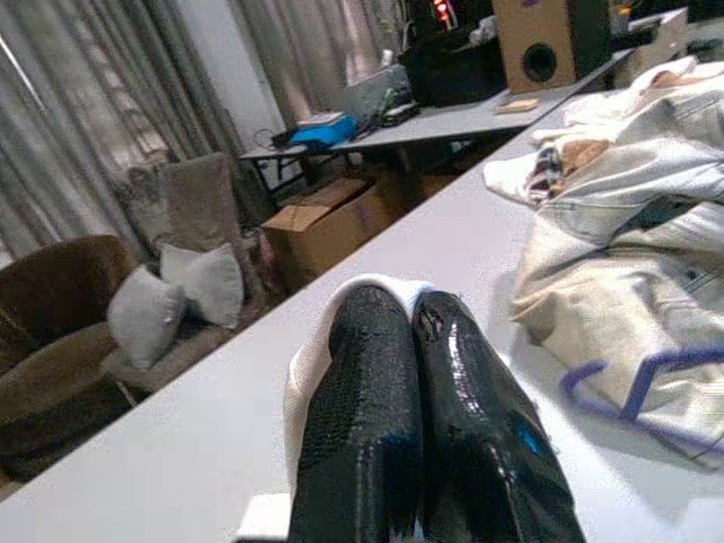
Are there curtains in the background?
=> Yes, there are.
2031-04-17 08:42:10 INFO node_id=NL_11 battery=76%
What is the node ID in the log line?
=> NL_11
Tell me if the white garment located at (308, 362) is farther away than the point at (458, 343).
=> yep
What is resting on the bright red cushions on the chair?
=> The cushions on the chair are light grey or white, not bright red, and nothing seems to be resting on them.
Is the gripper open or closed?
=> It looks closed.
